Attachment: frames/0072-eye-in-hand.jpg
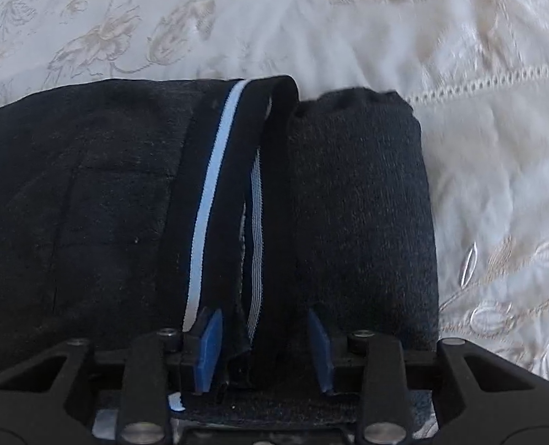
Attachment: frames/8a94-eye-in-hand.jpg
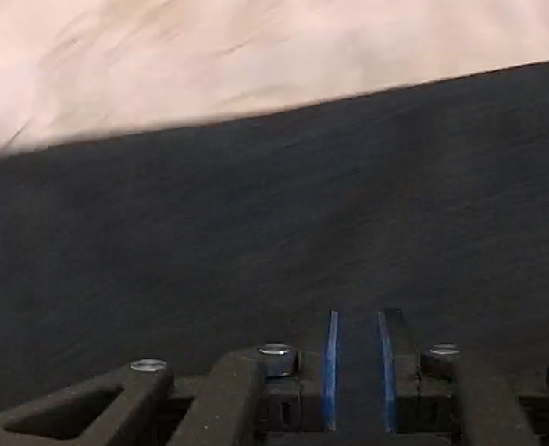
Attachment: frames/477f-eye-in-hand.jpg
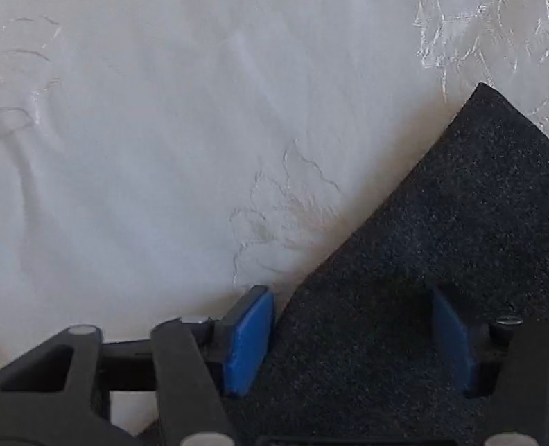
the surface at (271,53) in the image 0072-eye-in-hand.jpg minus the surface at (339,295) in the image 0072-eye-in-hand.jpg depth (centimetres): 8.0
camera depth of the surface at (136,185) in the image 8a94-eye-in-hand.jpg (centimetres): 25.1
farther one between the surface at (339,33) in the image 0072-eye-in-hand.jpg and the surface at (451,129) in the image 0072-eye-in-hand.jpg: surface at (339,33) in the image 0072-eye-in-hand.jpg
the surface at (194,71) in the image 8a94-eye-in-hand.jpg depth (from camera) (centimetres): 26.0
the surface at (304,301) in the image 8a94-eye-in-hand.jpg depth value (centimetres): 21.2
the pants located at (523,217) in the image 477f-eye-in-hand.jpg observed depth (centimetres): 15.0
